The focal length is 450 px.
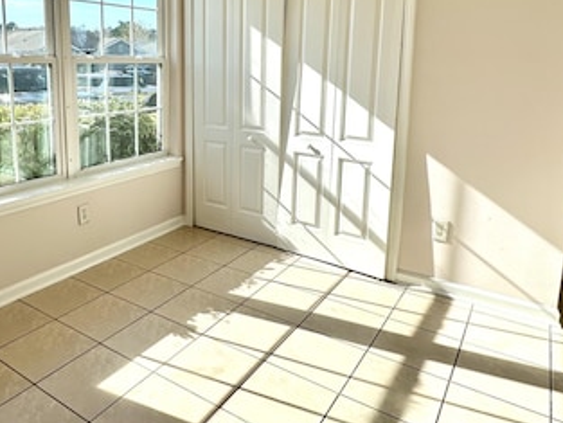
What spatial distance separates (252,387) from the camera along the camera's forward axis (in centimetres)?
204

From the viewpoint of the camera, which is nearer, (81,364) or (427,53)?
(81,364)

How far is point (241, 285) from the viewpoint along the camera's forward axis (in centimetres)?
285

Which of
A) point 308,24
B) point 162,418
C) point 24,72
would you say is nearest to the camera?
point 162,418

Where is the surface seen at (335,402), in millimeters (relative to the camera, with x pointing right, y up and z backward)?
(185, -732, -2014)

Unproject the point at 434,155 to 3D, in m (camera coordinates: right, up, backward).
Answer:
(0.84, 0.35, -2.71)

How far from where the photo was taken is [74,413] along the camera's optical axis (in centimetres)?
178

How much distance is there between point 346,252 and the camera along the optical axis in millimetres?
3138

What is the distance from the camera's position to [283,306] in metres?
2.66

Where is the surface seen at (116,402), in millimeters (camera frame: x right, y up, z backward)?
(-675, -733, -1855)

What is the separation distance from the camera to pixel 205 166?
348 cm

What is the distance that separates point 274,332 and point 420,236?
107cm

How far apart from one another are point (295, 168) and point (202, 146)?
0.79 m

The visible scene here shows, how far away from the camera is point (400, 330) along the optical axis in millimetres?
2552

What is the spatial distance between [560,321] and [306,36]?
2.10 m

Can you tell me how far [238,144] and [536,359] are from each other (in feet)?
6.76

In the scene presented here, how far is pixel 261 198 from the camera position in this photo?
334 cm

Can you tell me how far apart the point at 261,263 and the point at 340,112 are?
1138mm

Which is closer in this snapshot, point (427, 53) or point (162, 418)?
point (162, 418)

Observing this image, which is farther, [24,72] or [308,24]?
[308,24]

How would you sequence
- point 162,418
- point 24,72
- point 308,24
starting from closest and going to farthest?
point 162,418, point 24,72, point 308,24

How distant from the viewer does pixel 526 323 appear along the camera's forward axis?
8.94 ft

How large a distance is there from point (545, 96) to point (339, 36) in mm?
1120
